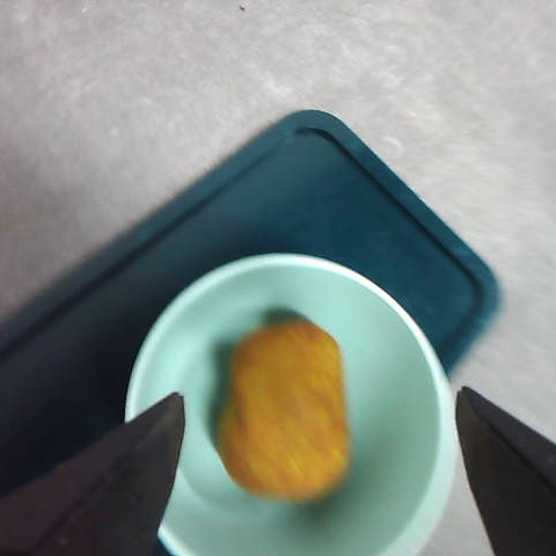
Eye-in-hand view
claw alignment to the bowl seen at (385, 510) (inches; use signs: + is right and down): (0.9, 3.4)
the bowl depth (from camera) (inches): 8.1
Camera frame vertical offset sign from the gripper's centerline for the small brown oval fruit: down
forward TCP travel left to the small brown oval fruit (inches): 2.5
the small brown oval fruit sideways distance from gripper (inches; positive means right): -0.6
